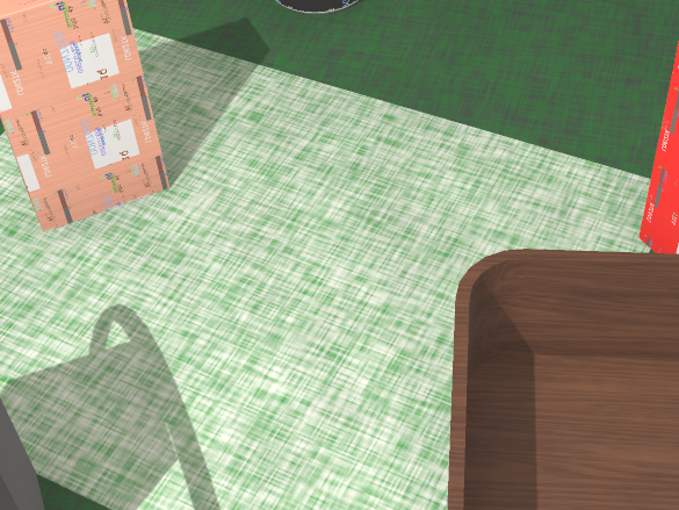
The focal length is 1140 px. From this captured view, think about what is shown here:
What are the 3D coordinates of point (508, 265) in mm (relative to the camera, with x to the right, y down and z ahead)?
(92, 6, 618)

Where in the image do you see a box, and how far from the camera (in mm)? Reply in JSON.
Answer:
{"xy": [67, 88], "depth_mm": 700}

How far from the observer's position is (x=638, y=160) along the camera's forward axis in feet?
2.580

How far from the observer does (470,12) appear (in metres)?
0.910

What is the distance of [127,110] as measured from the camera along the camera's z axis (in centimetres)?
73.1

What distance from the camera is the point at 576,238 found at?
740 mm

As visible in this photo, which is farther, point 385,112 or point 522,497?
point 385,112

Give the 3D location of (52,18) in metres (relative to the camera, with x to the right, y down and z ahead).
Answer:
(-0.167, -0.138, 0.662)

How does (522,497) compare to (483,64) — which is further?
(483,64)

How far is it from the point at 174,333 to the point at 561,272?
0.242 meters

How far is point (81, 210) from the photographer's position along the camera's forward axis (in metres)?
0.771

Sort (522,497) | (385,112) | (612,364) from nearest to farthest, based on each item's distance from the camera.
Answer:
(522,497)
(612,364)
(385,112)

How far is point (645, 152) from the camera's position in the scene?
792mm

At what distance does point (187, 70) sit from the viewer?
2.885 feet

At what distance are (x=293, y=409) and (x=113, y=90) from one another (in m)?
0.231

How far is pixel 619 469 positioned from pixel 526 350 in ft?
0.296

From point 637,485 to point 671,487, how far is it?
18 millimetres

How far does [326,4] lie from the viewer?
2.981 ft
